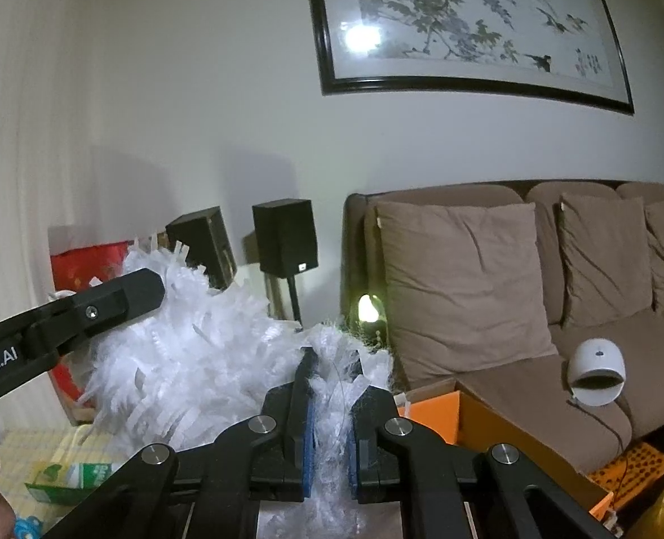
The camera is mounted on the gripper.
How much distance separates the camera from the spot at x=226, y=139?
around 112.3 cm

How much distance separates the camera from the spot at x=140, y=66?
around 99.8 cm

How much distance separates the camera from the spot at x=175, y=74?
around 103.2 cm

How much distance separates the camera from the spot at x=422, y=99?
around 113.8 cm

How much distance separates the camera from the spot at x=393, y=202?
around 106.3 cm

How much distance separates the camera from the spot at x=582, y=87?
around 114.3 cm

